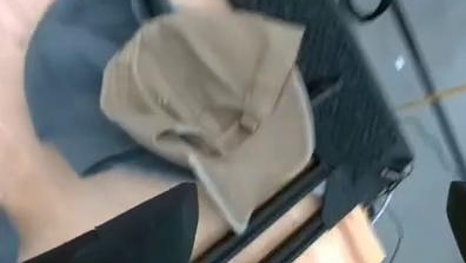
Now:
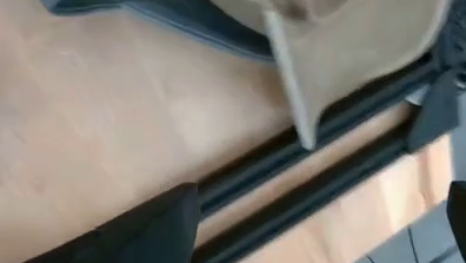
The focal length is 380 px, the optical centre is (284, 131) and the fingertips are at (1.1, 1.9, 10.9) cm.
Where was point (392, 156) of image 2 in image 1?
[316, 232]
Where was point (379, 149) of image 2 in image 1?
[304, 229]
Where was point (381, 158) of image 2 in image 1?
[308, 235]
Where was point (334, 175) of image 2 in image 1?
[274, 254]
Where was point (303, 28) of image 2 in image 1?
[221, 160]
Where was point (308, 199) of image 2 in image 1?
out of view
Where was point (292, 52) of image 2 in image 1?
[212, 177]
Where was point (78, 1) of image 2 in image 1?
[92, 169]
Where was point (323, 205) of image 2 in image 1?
out of view
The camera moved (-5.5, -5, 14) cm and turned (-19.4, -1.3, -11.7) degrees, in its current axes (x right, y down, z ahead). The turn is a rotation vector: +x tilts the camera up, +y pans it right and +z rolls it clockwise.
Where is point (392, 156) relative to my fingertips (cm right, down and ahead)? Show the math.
Same point in image 1: (316, 232)
Lens distortion: small
With the camera's turn undone = (316, 232) rotated by (19.4, 1.3, 11.7) degrees = (316, 107)
Disparity in x = 316 − 392 = -76 px
Pixels from centre = 316 − 284 = 32 px
Depth = (focal length × move right − pixels from centre × move ahead) ÷ disparity = (380 × (-5.5) − 32 × 14) ÷ (-76) = (-2090 − 448) ÷ (-76) = -2538 ÷ (-76) = 33.4 cm
Right of the camera = (x − centre x) × depth ÷ focal length = (392 − 284) × 33.4 ÷ 380 = 9.5 cm
Down from the camera = (y − centre y) × depth ÷ focal length = (156 − 131) × 33.4 ÷ 380 = 2.2 cm
From the fingertips = (right, down, depth) − fingertips = (9.5, 2.2, 33.4) − (1.1, 1.9, 10.9) = (8.4, 0.3, 22.5) cm
Between the fingers? no
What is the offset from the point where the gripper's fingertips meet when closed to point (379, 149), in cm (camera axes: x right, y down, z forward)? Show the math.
Same point in image 1: (304, 229)
Lens distortion: small
With the camera's turn undone = (304, 229) rotated by (19.4, 1.3, 11.7) degrees = (305, 102)
Disparity in x = 305 − 379 = -74 px
Pixels from centre = 305 − 284 = 21 px
Depth = (focal length × move right − pixels from centre × move ahead) ÷ disparity = (380 × (-5.5) − 21 × 14) ÷ (-74) = (-2090 − 294) ÷ (-74) = -2384 ÷ (-74) = 32.2 cm
Right of the camera = (x − centre x) × depth ÷ focal length = (379 − 284) × 32.2 ÷ 380 = 8.1 cm
Down from the camera = (y − centre y) × depth ÷ focal length = (149 − 131) × 32.2 ÷ 380 = 1.5 cm
From the fingertips = (right, down, depth) − fingertips = (8.1, 1.5, 32.2) − (1.1, 1.9, 10.9) = (7.0, -0.4, 21.3) cm
Between the fingers? no
